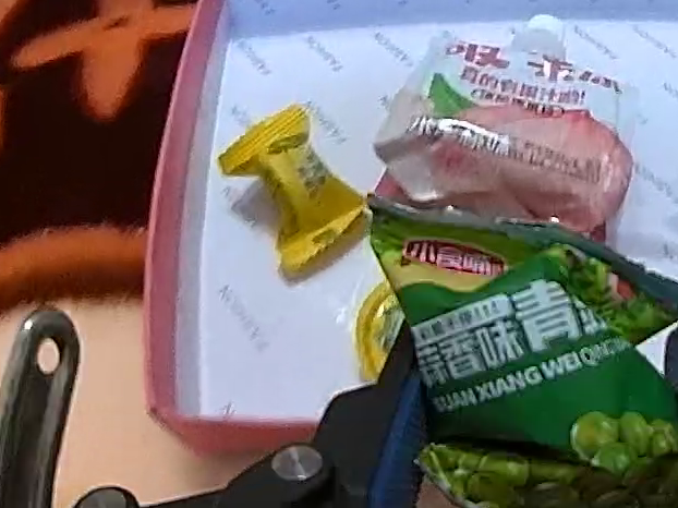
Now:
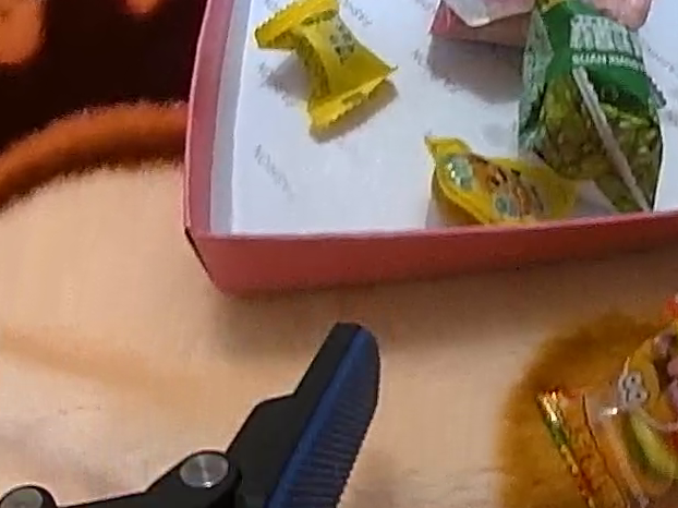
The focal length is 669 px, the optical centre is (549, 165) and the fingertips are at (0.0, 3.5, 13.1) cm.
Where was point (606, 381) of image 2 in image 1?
out of view
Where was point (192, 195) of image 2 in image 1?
[153, 352]
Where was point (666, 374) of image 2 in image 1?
out of view
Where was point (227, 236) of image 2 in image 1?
[189, 405]
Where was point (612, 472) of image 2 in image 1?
out of view
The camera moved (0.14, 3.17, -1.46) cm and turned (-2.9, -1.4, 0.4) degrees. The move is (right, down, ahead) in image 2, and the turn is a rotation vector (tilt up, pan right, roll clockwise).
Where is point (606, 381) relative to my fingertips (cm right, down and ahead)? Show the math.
In image 1: out of view, so can't triangulate
Estimated depth ≈ 16.5 cm
Right of the camera ≈ 1.5 cm
Down from the camera ≈ 5.5 cm
From the fingertips = (right, down, depth) - fingertips = (1.5, 5.5, 16.5) - (0.0, 3.5, 13.1) = (1.5, 2.0, 3.4) cm
Between the fingers? no
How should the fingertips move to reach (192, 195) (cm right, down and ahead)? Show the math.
In image 1: (153, 352)
Lens distortion: too large to triangulate
Estimated depth ≈ 14.4 cm
Right of the camera ≈ -8.5 cm
Down from the camera ≈ 0.7 cm
From the fingertips = (right, down, depth) - fingertips = (-8.5, 0.7, 14.4) - (0.0, 3.5, 13.1) = (-8.5, -2.8, 1.3) cm
Between the fingers? no
